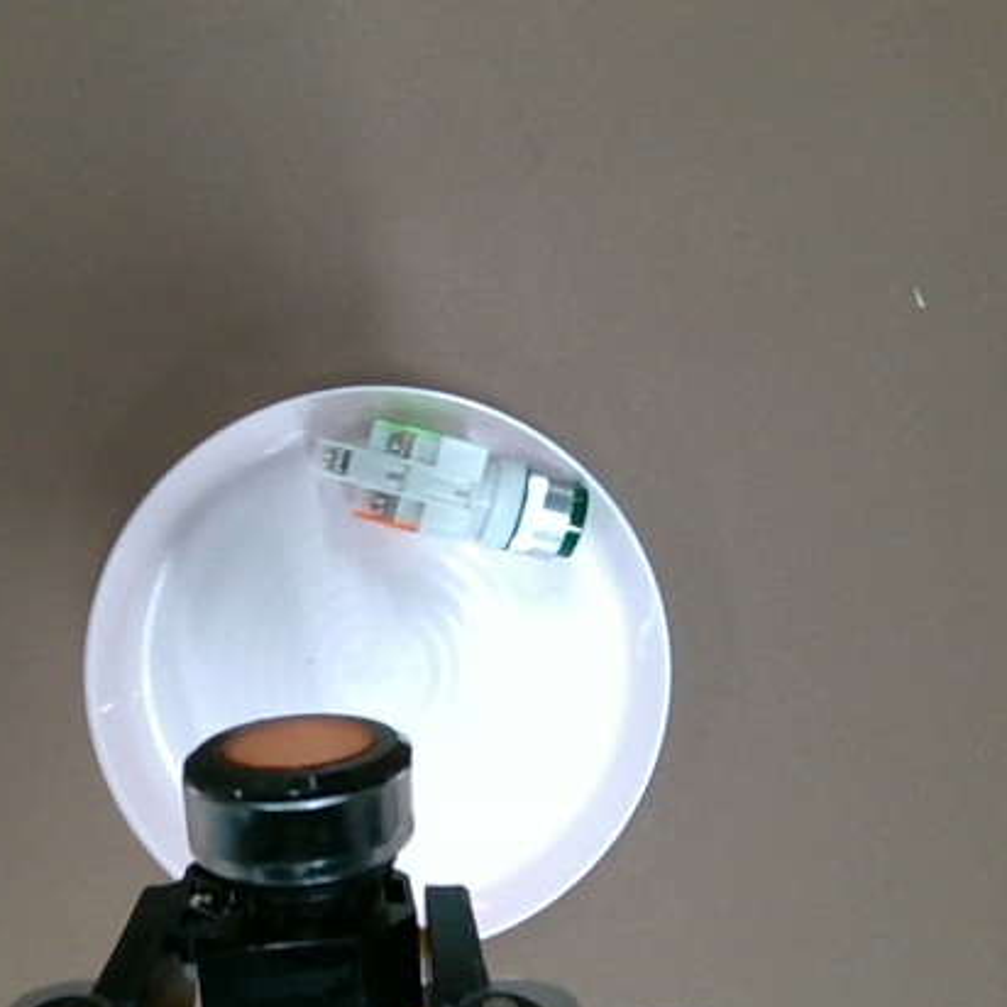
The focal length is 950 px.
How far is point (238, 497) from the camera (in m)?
0.303
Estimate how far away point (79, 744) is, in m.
0.319
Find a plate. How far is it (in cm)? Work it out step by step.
Position in the image: (250, 600)
Edges: (97, 592), (668, 703)
Size in pixels = √((668 − 97)² + (703 − 592)²) = 582 px
Actual size ≈ 18.5 cm
Depth = focal length × actual size ÷ size in pixels = 950 × 18.5 ÷ 582 = 30.2 cm
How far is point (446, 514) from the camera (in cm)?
27.3
